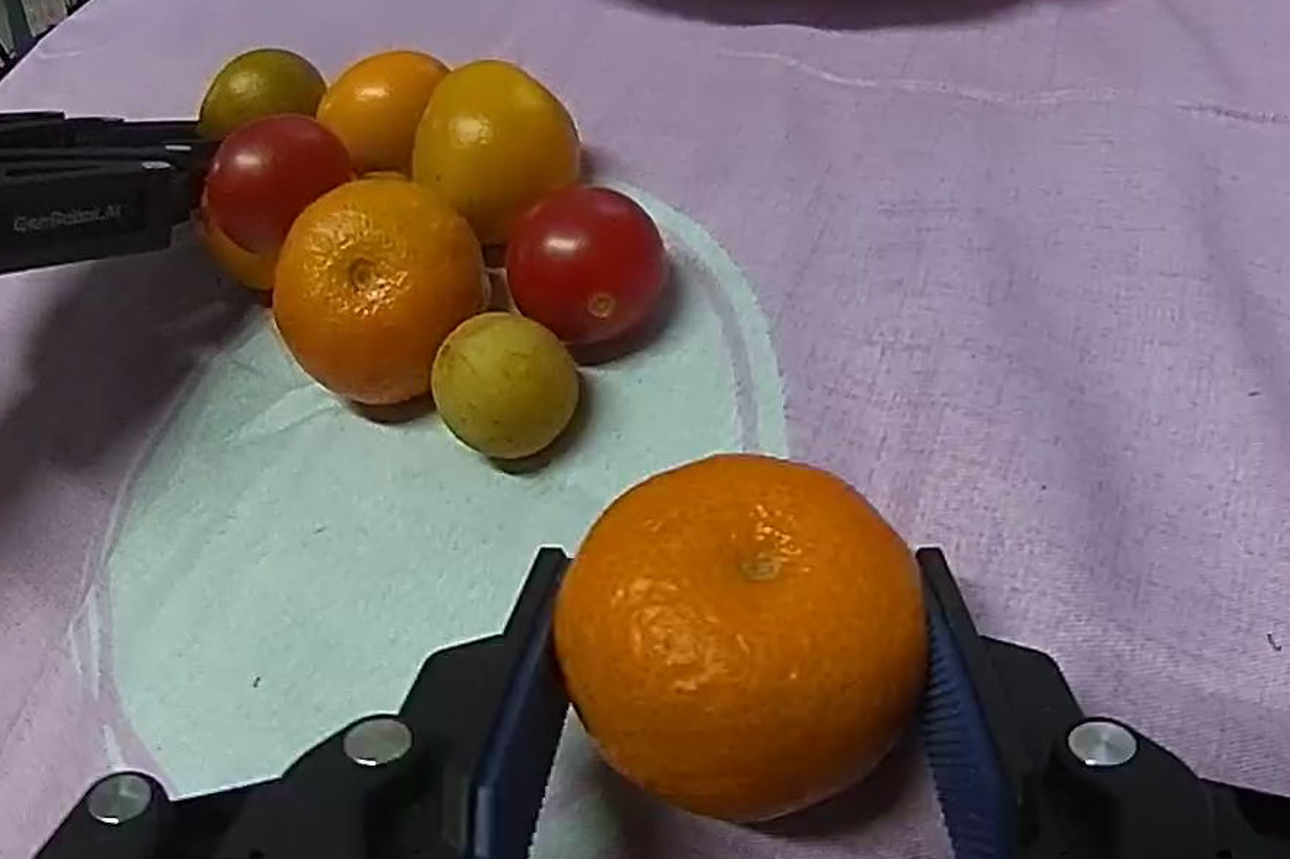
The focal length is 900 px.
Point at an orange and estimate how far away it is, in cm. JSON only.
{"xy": [741, 617], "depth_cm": 9.3}
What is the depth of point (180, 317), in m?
0.207
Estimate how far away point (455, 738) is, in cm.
7.9
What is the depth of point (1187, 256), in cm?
15.4
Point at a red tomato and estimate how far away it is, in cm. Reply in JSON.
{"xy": [588, 254], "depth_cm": 15.6}
